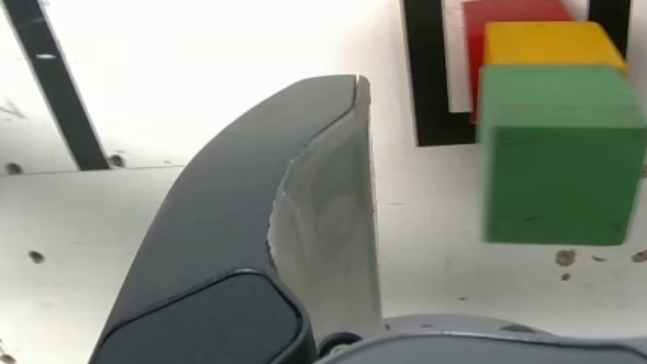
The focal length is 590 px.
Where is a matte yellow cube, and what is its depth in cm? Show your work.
Pixel: (581, 41)
Opposite edges: (486, 40), (614, 47)
Size in the image = sqrt((614 - 486)^2 + (47 - 40)^2) = 128 px
True size ≈ 4.3 cm
Distance from the camera = focal length * true size / size in the image = 590 * 4.3 / 128 = 19.8 cm
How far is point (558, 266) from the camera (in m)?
0.329
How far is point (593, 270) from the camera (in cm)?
32.8
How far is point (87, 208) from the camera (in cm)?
34.3
